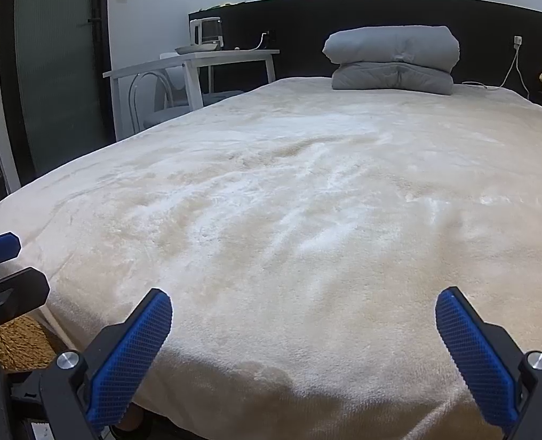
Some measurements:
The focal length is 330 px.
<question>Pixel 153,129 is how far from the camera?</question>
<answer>roughly 2.9 feet</answer>
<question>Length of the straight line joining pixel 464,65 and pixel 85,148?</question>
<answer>roughly 7.3 feet</answer>
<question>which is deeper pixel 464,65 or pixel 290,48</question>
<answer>pixel 290,48</answer>
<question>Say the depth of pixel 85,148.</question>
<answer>roughly 4.9 feet</answer>
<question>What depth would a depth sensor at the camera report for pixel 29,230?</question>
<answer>roughly 1.3 feet</answer>
